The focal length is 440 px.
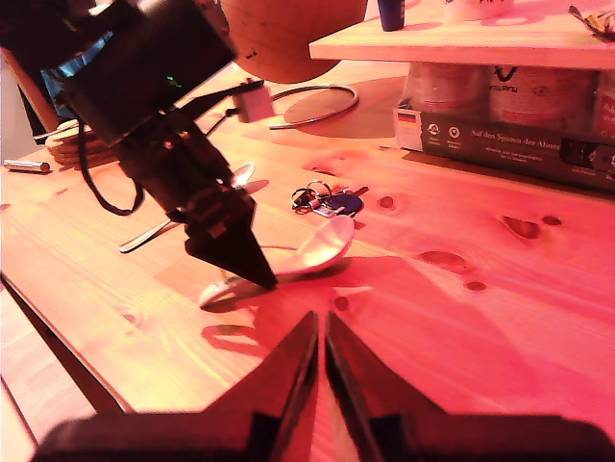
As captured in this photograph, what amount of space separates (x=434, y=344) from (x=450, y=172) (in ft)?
0.833

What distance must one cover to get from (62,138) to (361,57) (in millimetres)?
507

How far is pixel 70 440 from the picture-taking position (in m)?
0.054

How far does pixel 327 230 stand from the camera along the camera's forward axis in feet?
1.336

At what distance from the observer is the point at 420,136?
541 millimetres

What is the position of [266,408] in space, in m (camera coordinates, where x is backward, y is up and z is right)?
(-0.079, -0.032, -0.008)

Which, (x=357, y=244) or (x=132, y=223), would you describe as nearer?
(x=357, y=244)

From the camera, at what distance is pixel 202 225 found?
31.6 cm

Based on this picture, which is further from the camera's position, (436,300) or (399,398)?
(436,300)

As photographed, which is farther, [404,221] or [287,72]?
[287,72]

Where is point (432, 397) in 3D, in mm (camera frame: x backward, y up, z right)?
(-272, -103, 74)

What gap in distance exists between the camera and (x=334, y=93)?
2.694 feet

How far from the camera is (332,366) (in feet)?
0.348

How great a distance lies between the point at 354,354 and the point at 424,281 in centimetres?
27.0

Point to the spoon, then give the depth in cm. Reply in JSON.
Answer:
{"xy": [308, 256], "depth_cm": 39.3}

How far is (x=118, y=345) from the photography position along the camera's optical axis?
0.358 meters

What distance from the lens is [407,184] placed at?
0.496 m

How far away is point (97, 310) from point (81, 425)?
386 millimetres
